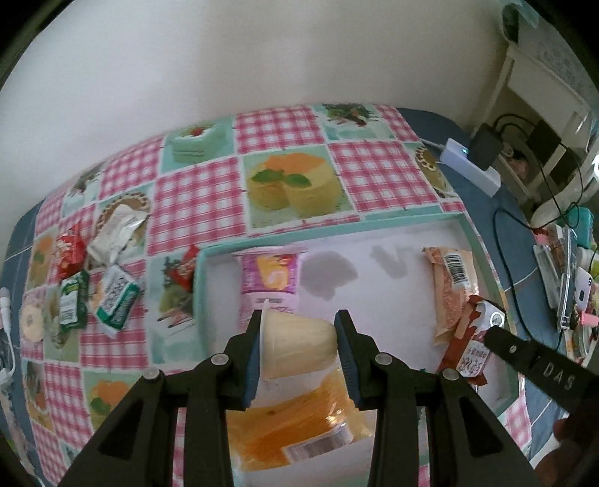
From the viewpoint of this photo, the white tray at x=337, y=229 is 20.8 centimetres away.
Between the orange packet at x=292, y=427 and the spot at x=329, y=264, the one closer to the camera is the orange packet at x=292, y=427.
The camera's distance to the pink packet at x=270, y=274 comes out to 17.3 centimetres.
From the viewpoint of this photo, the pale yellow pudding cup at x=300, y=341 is 10.8 centimetres away.
